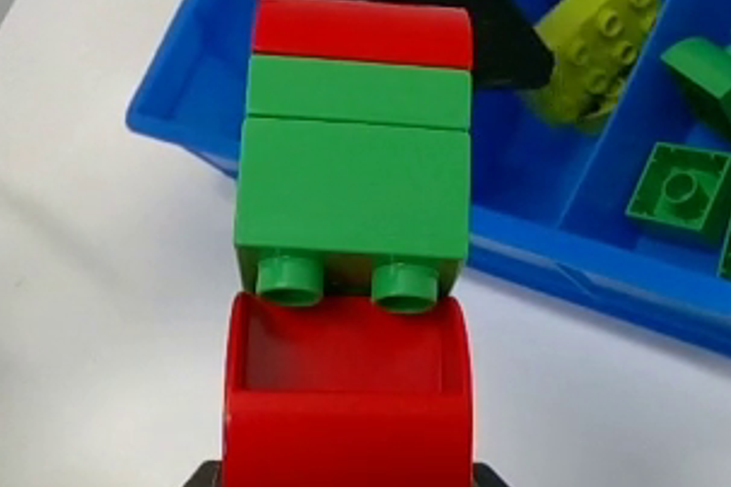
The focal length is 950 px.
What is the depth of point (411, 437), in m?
0.122
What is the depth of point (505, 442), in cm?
39.3
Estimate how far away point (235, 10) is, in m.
0.502
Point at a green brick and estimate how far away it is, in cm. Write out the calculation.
Position in the image: (290, 87)
Endpoints: (250, 85), (471, 99)
Apparent size = √((471 − 250)² + (99 − 85)²) = 221 px
Actual size ≈ 3.1 cm
Distance from the camera = focal length × actual size / apparent size = 950 × 3.1 / 221 = 13.3 cm
